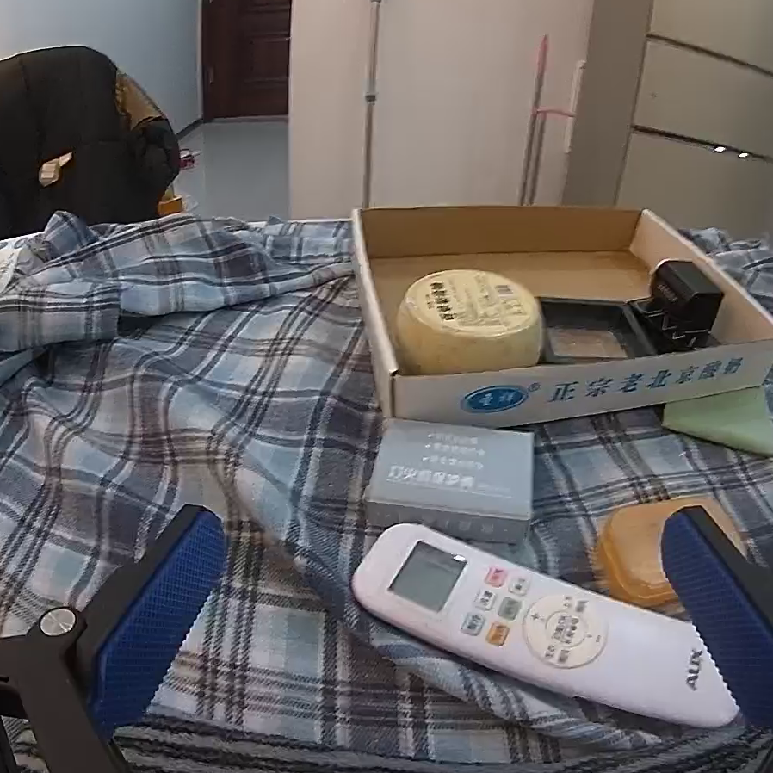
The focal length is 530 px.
Q: Seen from the camera, does reaching the white remote from its right put the hand between the black block at [682, 299] and the white remote?
A: yes
Q: If air were blown at the white remote from the photo's middle outward, which way would the white remote be pushed, right or left?
A: right
